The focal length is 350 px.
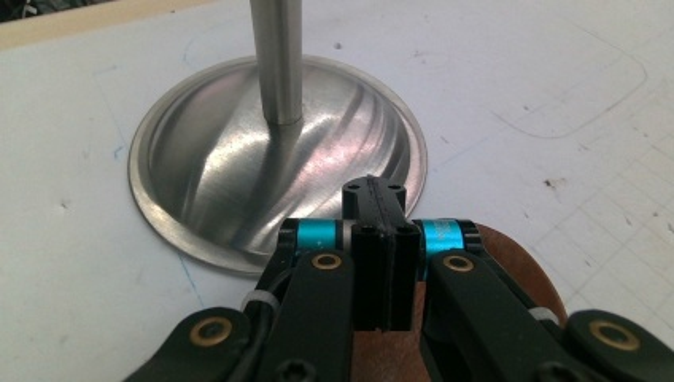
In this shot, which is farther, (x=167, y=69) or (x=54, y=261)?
(x=167, y=69)

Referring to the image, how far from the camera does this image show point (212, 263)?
13.7 centimetres

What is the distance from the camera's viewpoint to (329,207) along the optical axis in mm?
154

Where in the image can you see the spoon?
[515,269]

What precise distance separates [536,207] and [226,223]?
0.479 feet

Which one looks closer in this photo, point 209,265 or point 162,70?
point 209,265

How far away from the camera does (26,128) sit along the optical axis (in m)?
0.17

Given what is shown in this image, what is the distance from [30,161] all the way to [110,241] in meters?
0.07

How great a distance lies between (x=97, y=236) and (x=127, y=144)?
5.2 centimetres

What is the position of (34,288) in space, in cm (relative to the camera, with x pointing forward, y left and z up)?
(12.9, 11.4, -3.7)

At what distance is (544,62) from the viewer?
24.3 cm

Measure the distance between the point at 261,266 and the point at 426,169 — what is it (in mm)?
96

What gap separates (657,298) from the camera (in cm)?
14.5

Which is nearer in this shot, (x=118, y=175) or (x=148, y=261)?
(x=148, y=261)

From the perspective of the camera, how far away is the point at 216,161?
0.16m

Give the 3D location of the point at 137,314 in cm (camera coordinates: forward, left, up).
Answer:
(12.7, 7.4, -4.6)

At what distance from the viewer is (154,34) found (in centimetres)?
22.9

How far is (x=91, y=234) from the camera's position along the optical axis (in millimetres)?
143
